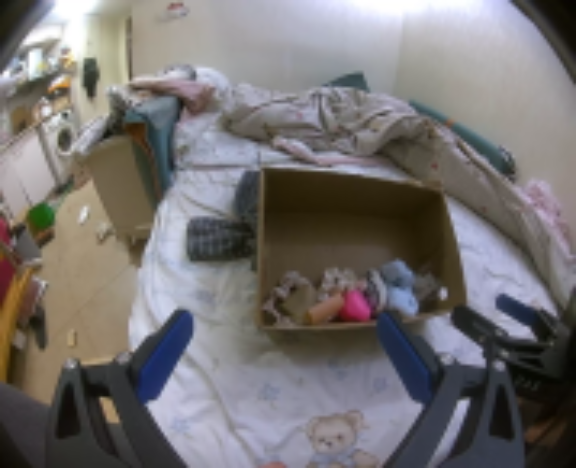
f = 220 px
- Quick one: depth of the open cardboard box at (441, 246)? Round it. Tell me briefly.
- Roughly 0.29 m.
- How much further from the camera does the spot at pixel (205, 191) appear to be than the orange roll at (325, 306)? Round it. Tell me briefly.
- 0.24 m, approximately.
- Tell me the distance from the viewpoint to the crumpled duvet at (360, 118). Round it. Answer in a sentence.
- It's roughly 0.69 m from the lens.
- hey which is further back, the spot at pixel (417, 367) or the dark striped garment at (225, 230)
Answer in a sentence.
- The dark striped garment at (225, 230) lies farther out.
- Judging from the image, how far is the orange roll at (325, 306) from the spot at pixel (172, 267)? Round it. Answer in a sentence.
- The distance is about 0.25 m.
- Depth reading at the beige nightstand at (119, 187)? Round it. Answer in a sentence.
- I'd say 0.67 m.
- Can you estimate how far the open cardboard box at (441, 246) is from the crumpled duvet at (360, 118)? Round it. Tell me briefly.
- About 0.61 m.
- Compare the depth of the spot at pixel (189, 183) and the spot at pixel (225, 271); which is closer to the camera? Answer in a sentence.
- The spot at pixel (225, 271) sits closer.
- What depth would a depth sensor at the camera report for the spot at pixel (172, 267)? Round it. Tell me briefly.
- 0.33 m from the camera.
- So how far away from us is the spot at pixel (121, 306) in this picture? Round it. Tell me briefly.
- Estimated at 0.75 m.
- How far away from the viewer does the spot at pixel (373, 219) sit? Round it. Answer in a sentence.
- The camera is 0.37 m from the spot at pixel (373, 219).
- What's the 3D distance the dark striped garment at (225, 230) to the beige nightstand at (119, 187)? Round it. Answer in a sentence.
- They're about 0.66 m apart.
